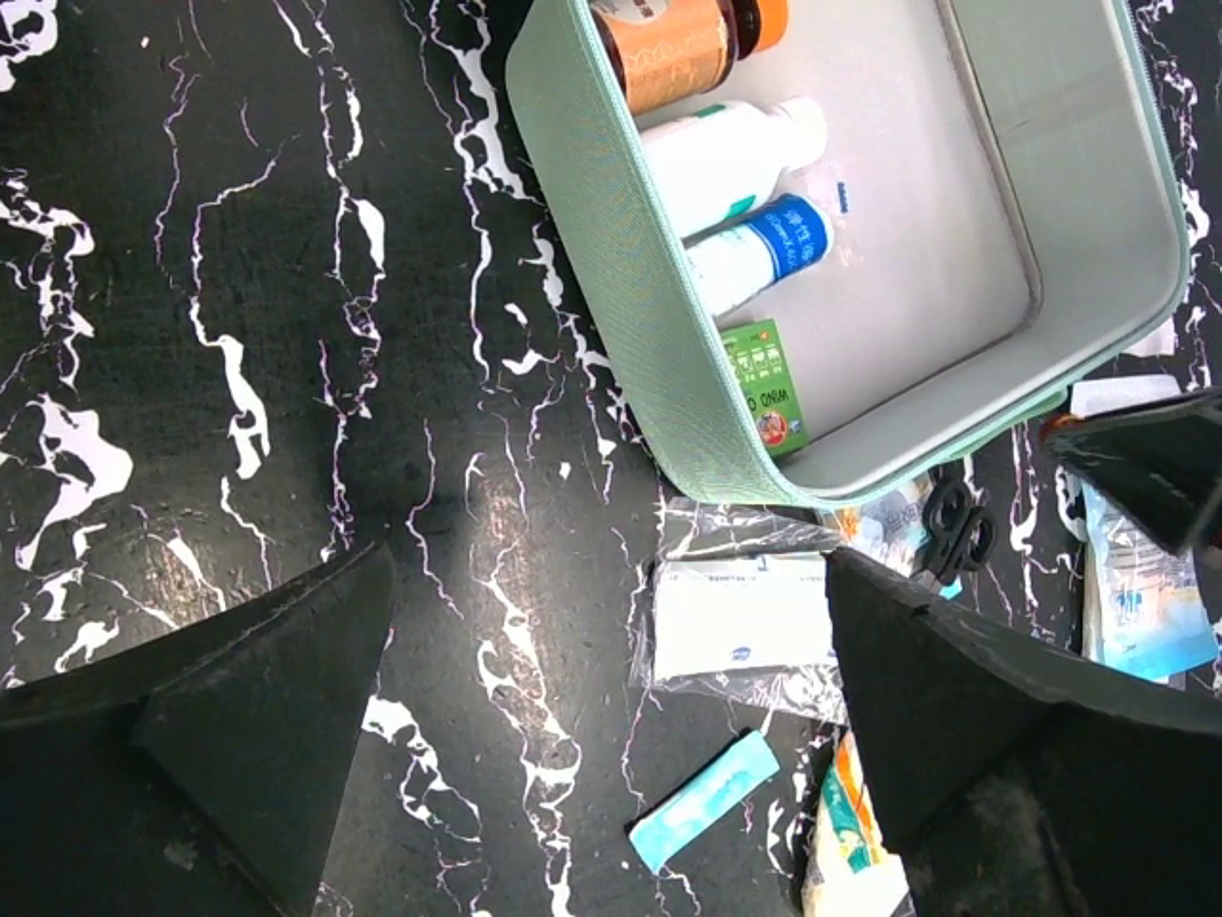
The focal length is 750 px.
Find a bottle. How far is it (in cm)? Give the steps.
Location: (718, 161)
Edges: (721, 104), (760, 205)
Size in the image = √((760 - 721)² + (205 - 104)²) = 108 px
Real size ≈ 4.2 cm
Distance = focal length · real size / size in the image = 750 · 4.2 / 108 = 29.2 cm
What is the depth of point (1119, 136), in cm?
33.5
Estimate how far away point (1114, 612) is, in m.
0.414
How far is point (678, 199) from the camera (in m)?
0.281
